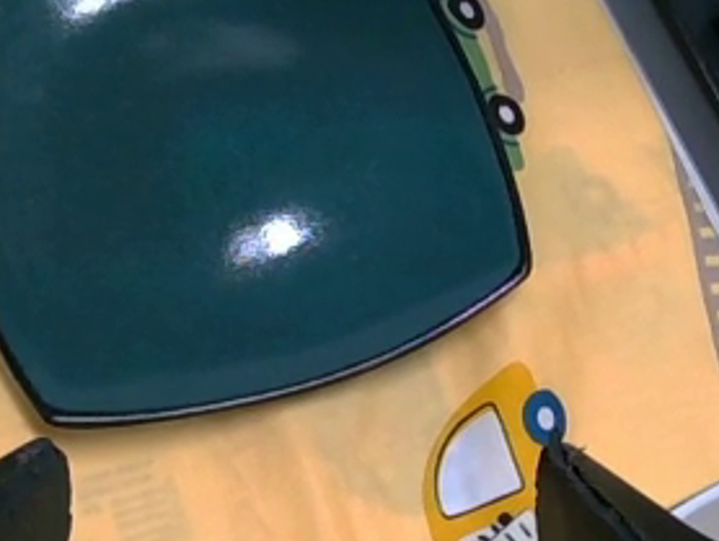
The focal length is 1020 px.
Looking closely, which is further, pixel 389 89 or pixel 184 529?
pixel 389 89

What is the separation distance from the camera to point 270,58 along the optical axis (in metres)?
0.361

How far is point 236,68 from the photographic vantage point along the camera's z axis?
0.357 meters

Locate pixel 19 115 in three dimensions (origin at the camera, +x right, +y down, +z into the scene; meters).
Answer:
(-0.113, -0.051, 0.340)

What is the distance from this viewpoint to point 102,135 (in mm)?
342

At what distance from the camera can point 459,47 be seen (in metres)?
0.375

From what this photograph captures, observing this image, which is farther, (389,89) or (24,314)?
(389,89)

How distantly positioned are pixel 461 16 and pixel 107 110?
14.2 centimetres

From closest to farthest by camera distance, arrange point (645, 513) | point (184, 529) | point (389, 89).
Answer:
point (645, 513) → point (184, 529) → point (389, 89)

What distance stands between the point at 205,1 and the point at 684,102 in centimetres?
18.7

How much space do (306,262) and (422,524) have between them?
0.093 metres

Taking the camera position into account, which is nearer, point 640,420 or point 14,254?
point 14,254

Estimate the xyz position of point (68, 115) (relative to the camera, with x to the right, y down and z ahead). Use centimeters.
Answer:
(-9.7, -5.2, 34.3)

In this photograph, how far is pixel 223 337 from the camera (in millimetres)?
322

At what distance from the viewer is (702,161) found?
0.393 meters

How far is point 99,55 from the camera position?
0.352m

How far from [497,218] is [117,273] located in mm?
128

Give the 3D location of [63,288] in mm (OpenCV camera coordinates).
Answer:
(-94, 6, 321)

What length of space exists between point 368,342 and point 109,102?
120mm

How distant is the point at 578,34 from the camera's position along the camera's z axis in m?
0.408

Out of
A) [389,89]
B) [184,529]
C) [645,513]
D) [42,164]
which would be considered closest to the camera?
[645,513]

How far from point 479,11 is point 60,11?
0.517 ft

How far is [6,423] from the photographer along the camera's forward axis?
32.0 cm
